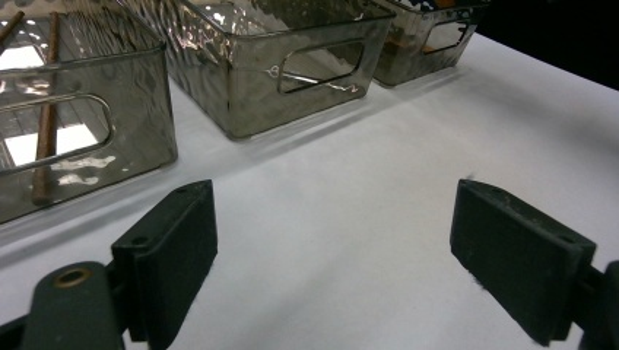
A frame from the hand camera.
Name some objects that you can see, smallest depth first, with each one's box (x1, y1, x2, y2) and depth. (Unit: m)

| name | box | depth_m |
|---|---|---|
| transparent gray plastic bin | [0, 0, 177, 223] | 0.139 |
| transparent gray plastic bin | [127, 0, 394, 139] | 0.191 |
| brown wooden stick | [32, 12, 60, 206] | 0.192 |
| transparent gray plastic bin | [374, 0, 489, 88] | 0.308 |

